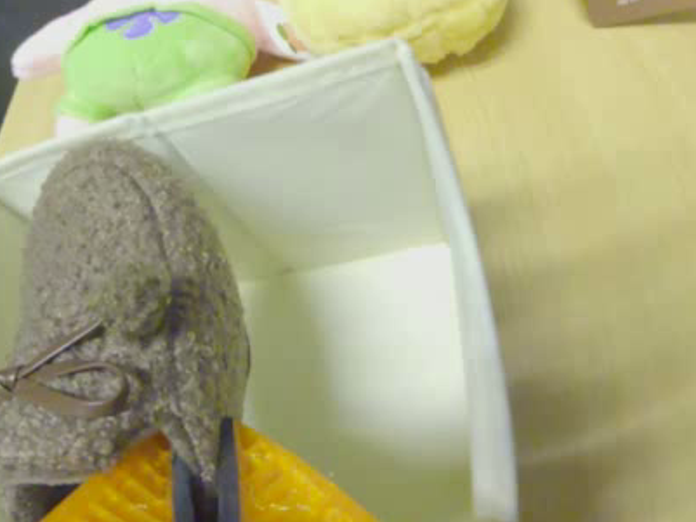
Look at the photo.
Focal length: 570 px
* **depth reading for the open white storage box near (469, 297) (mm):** 133
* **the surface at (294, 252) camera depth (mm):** 290
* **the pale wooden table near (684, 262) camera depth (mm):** 281
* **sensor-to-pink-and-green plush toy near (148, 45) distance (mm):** 327
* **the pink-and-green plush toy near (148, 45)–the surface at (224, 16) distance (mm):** 62
